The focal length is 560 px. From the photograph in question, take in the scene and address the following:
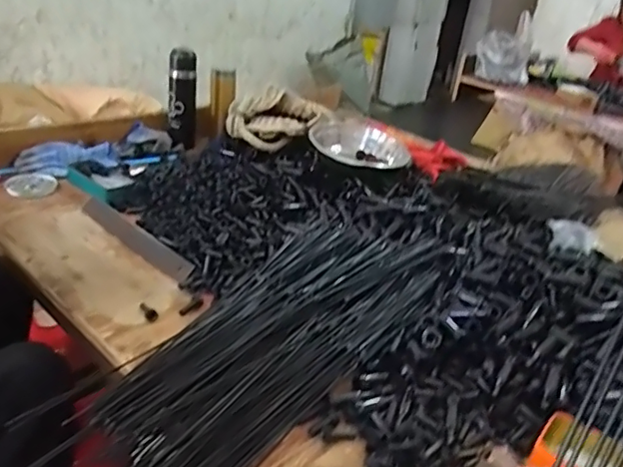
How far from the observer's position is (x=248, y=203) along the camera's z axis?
106.2 centimetres

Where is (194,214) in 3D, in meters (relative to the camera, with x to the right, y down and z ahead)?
(-0.207, -0.034, 0.984)

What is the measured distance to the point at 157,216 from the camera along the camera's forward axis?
100.3cm

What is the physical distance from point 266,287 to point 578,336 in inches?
17.30

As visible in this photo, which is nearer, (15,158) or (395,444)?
(395,444)

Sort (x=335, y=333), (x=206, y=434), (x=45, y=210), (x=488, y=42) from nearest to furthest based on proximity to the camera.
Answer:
(x=206, y=434) < (x=335, y=333) < (x=45, y=210) < (x=488, y=42)

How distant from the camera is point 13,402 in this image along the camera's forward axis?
2.362 feet

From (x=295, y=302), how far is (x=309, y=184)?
0.431 m

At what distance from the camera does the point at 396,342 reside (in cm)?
73.6

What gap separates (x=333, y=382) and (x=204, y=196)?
1.602ft

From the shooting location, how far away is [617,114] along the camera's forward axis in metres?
2.179

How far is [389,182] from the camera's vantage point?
44.60 inches

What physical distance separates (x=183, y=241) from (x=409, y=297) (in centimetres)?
38.3

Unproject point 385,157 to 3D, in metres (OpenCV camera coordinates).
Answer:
(0.162, -0.166, 1.213)

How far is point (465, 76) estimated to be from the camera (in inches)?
97.16

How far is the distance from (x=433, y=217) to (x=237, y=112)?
1.672ft

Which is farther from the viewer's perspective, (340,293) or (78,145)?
(78,145)

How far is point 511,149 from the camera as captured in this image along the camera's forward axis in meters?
2.459

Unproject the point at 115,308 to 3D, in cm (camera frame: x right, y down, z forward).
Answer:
(-27.6, 10.6, 78.5)

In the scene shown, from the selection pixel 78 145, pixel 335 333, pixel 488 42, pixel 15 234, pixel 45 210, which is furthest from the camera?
pixel 488 42

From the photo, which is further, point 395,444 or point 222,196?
point 222,196

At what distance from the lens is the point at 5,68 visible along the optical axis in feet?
7.698

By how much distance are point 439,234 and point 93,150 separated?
73.7cm
